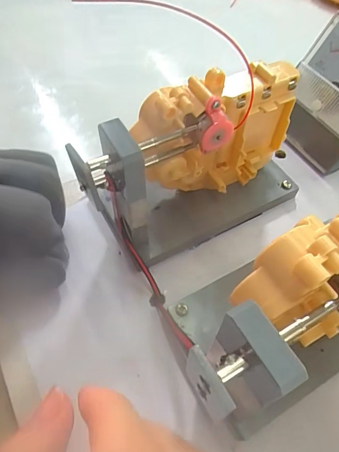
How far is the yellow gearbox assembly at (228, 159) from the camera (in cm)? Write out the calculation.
Edges: (134, 139), (299, 74)
True size ≈ 10.0 cm
Size in the image = √((299 − 134)² + (139 − 74)²) = 177 px
Focal length ≈ 350 px
Distance from the camera = focal length × true size ÷ size in the image = 350 × 10.0 ÷ 177 = 19.8 cm
